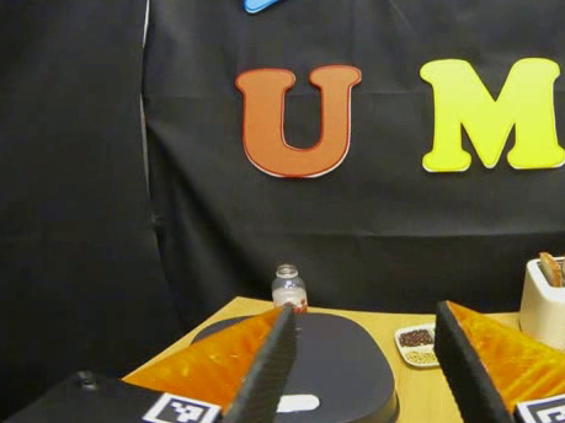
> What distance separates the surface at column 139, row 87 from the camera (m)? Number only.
0.976
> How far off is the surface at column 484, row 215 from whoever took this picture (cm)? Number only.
78.6
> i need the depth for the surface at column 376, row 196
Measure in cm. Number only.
86.7
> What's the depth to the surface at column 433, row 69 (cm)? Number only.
76.8
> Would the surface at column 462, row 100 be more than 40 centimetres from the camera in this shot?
yep
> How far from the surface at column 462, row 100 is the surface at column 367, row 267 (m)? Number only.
0.491
